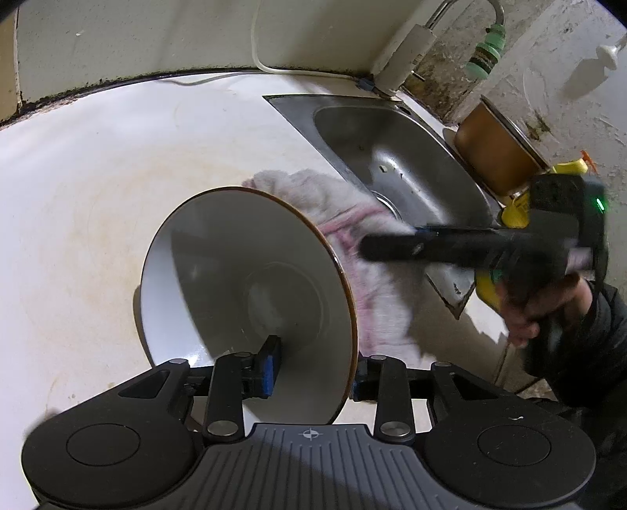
Operator: If you measured straight from the surface at (154, 330) to the yellow bottle at (517, 212) with a ruler, what would you get? I need it in centimetres. A rough figure will do.
Robot: roughly 62 centimeters
Operator: If you measured straight from the copper pot at (493, 152) to the steel sink at (411, 157) with a ruler, what would you get? I need it in centimetres. A rough figure will do.
Robot: roughly 20 centimeters
Operator: If you measured straight from the faucet at (407, 50) to the white counter at (97, 196) with a ruler, what would you get? I need it in centimetres. A rough figure will do.
Robot: roughly 59 centimeters
Operator: If you measured straight from the surface at (392, 140) to the surface at (540, 130) with a ruler, what would you get? I need it in centimetres. A rough figure will do.
Robot: roughly 52 centimeters
